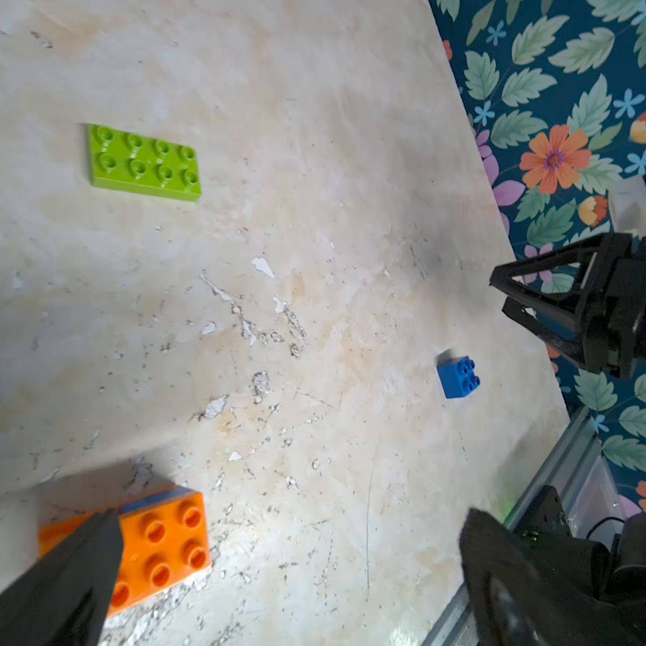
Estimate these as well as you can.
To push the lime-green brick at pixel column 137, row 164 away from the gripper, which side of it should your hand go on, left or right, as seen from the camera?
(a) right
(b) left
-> (a)
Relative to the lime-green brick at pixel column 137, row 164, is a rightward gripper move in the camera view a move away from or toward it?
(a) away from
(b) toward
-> (a)
